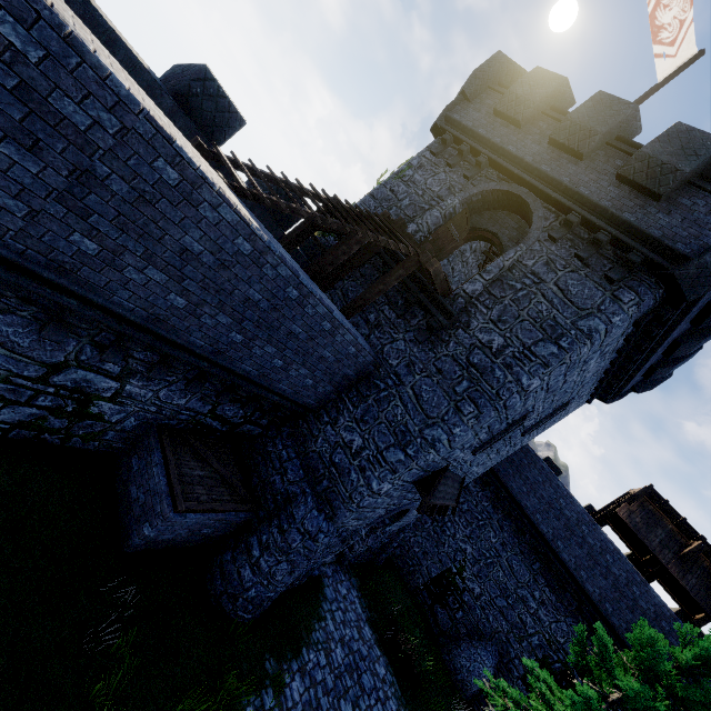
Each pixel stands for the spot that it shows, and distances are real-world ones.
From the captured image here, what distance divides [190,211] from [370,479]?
787 centimetres

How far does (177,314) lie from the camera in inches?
248

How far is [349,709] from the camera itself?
34.2ft

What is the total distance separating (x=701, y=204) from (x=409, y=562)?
69.6 feet

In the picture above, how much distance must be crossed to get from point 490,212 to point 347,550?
14957 millimetres

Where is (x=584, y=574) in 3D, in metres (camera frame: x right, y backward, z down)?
(11.45, -17.75, 10.96)

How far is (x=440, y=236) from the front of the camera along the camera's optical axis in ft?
41.8

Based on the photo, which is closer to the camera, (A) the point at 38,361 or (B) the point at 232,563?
(A) the point at 38,361

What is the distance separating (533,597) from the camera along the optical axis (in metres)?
18.6

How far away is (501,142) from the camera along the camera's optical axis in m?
12.0

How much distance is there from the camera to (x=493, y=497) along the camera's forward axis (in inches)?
826

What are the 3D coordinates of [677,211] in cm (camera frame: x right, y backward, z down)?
(813, -898, -364)

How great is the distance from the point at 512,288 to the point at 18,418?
1212cm

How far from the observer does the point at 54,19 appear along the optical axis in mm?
3322

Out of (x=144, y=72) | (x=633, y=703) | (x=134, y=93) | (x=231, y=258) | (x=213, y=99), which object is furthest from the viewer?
(x=633, y=703)

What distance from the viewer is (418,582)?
20.9 m

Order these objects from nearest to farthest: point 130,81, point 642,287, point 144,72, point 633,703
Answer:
point 130,81, point 144,72, point 642,287, point 633,703

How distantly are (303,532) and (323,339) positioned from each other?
17.0ft

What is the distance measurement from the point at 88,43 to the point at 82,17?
3986 mm

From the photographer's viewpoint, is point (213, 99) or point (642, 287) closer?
point (213, 99)

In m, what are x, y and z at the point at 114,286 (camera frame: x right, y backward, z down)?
(-3.66, -5.41, -1.06)

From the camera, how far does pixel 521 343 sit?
973 cm
